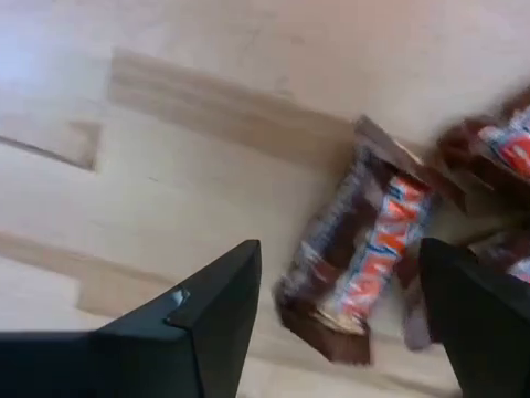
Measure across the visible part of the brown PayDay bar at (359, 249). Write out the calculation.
True size ≈ 7.0 cm
Endpoints: (307, 343), (412, 155)
Apparent size = √((412 - 307)² + (343 - 155)²) = 215 px
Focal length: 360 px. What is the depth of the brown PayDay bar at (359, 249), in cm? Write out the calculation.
Depth = focal length × true size / apparent size = 360 × 7.0 / 215 = 11.7 cm
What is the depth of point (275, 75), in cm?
11.5
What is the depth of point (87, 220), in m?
0.13
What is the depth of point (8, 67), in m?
0.12
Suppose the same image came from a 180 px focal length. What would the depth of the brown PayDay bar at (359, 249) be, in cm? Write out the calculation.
Depth = focal length × true size / apparent size = 180 × 7.0 / 215 = 5.9 cm
